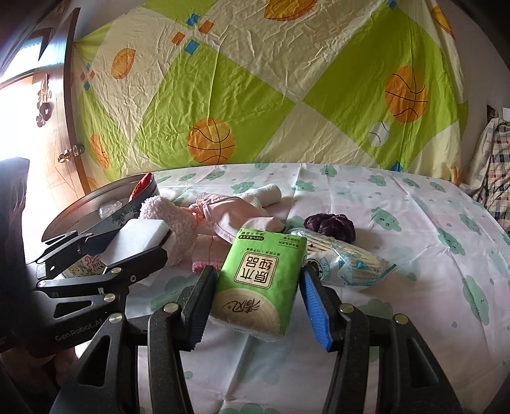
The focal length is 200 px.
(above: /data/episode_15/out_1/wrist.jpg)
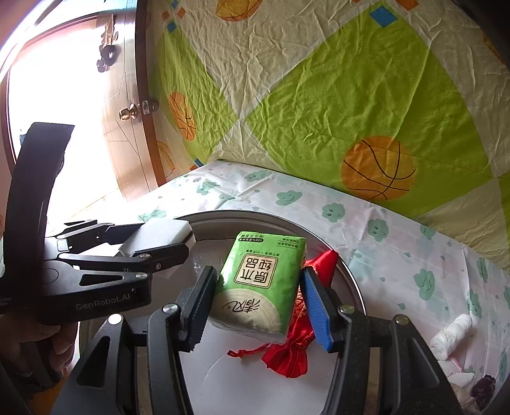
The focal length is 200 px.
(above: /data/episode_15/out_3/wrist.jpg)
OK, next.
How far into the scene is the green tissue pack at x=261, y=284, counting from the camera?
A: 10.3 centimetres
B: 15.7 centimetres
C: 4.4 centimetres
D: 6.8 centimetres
A

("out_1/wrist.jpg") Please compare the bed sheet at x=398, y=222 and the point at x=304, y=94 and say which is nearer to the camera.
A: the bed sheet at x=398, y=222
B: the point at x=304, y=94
A

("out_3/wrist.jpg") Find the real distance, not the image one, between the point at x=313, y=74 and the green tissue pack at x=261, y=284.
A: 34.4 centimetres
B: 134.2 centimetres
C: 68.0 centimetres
A

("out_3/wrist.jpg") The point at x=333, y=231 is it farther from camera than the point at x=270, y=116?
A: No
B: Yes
A

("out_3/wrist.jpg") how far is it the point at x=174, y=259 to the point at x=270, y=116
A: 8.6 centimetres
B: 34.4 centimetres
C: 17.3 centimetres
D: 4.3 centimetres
B

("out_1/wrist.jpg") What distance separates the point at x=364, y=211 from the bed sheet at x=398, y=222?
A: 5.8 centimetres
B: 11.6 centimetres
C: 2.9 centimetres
A

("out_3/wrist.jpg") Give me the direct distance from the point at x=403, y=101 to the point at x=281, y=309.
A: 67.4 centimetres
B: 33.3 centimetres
B

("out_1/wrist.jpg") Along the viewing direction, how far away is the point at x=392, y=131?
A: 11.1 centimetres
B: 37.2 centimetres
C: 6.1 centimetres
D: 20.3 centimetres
B

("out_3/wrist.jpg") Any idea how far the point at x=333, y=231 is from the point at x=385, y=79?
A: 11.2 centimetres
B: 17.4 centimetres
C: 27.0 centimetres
C

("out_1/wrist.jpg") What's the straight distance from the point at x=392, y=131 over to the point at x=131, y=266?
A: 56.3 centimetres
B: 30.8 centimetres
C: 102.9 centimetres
A

